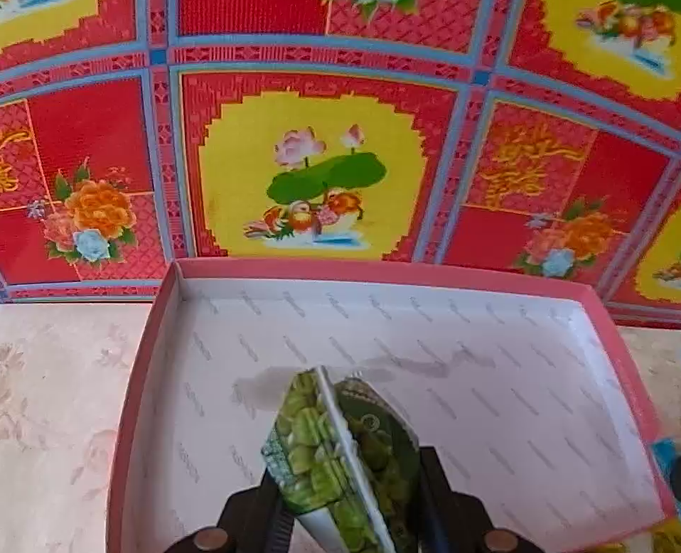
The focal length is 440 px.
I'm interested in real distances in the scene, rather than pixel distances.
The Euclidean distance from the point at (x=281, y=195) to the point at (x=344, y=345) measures 9.1 centimetres.
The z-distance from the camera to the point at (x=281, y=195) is 22.5 centimetres.
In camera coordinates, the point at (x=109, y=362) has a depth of 22.3 centimetres.
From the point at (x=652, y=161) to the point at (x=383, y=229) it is 17.5 centimetres.
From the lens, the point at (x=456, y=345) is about 25.8 centimetres away.
